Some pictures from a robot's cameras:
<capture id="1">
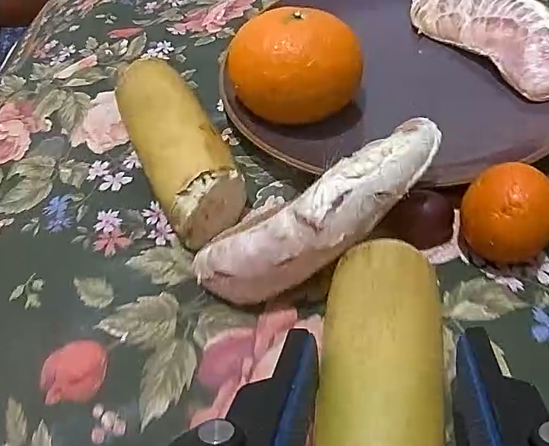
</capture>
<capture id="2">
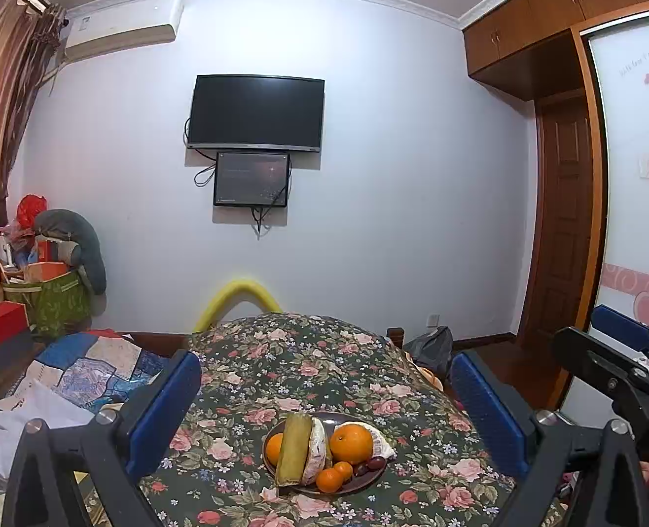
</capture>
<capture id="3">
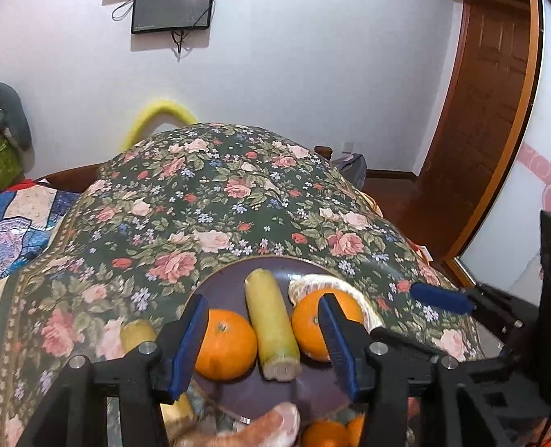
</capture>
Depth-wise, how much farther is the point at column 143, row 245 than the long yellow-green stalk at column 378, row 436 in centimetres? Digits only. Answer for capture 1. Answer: 9.3
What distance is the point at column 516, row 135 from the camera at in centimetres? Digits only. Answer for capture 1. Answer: 19.4
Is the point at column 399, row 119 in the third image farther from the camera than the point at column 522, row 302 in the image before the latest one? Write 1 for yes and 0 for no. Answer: 0
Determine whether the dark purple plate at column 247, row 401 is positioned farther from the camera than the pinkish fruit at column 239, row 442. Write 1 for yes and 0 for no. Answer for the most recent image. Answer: 1
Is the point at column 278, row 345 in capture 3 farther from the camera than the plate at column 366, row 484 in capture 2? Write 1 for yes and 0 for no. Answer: 0
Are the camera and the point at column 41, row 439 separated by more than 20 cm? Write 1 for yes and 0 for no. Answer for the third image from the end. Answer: 0
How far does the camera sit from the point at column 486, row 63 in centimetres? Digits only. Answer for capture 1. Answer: 23.5
